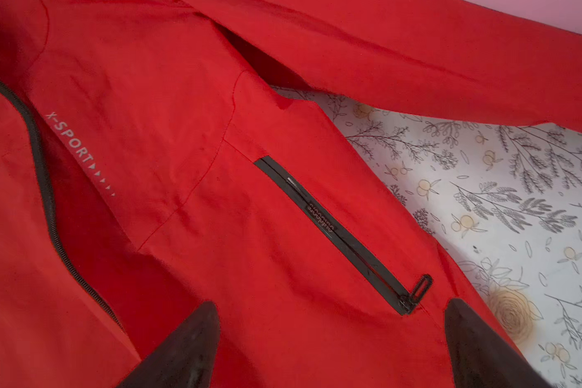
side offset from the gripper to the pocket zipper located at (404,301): right 2.5 inches
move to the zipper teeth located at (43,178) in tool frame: left 9.6 inches, down 1.2 inches, forward 5.5 inches
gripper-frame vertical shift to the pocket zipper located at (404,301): down 4.6 inches
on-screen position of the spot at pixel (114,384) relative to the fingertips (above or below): below
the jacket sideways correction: left 6.8 inches
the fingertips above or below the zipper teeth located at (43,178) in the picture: below
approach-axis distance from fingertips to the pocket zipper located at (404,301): 4.0 inches
